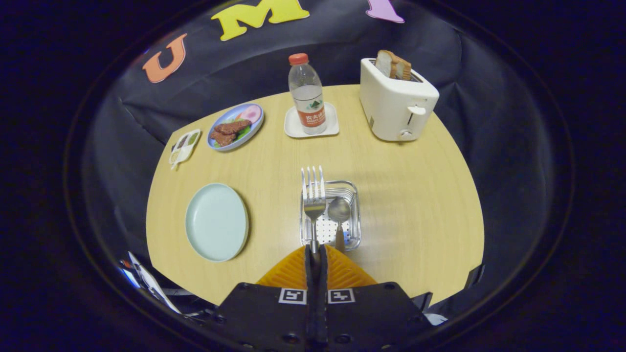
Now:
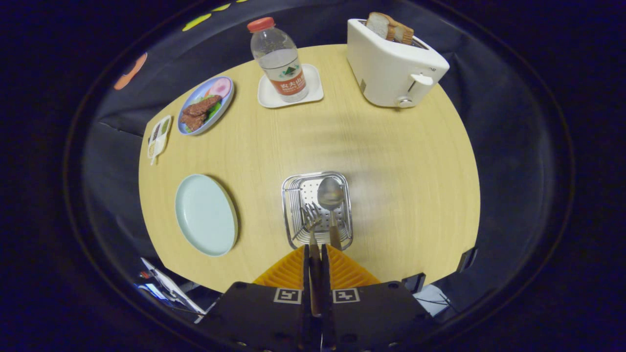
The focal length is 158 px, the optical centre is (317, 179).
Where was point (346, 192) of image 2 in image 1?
[355, 212]
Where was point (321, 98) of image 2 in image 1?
[337, 132]
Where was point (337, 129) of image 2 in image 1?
[349, 159]
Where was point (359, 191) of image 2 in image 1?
[367, 214]
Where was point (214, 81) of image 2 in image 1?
[246, 107]
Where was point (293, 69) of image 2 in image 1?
[318, 103]
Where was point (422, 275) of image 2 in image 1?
[429, 293]
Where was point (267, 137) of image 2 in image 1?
[289, 161]
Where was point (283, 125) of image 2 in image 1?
[304, 153]
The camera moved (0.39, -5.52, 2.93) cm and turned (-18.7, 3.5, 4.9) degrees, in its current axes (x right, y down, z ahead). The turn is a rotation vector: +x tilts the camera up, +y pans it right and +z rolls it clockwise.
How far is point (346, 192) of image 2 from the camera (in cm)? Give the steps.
In image 1: (355, 212)
Lens distortion: too large to triangulate
Depth ≈ 26.1 cm
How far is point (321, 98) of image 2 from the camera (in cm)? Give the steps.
In image 1: (337, 132)
Lens distortion: too large to triangulate
Depth ≈ 27.4 cm
